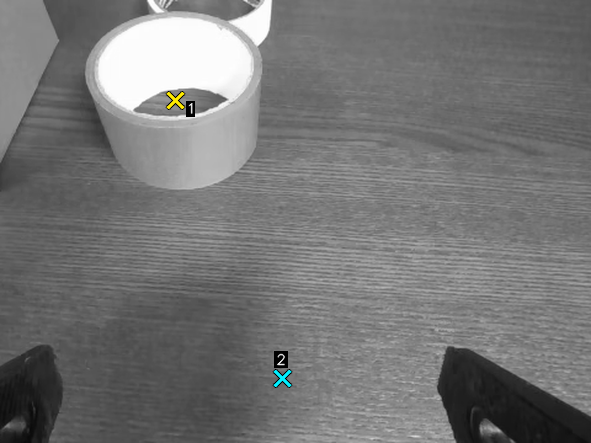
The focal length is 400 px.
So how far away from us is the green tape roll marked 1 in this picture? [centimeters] The green tape roll marked 1 is at a depth of 25.3 cm.
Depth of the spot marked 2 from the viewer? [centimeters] Along the camera's viewing axis, the spot marked 2 is 17.7 cm out.
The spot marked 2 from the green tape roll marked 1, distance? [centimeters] From the spot marked 2 to the green tape roll marked 1 it is 18.2 cm.
